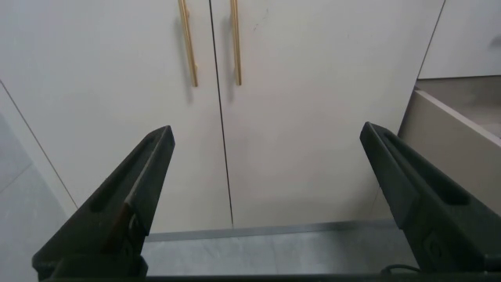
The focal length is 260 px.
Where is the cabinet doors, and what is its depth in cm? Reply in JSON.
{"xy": [313, 118], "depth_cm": 55.4}
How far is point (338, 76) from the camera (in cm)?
50.0
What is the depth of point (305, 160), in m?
0.627
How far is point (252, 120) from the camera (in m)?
0.541
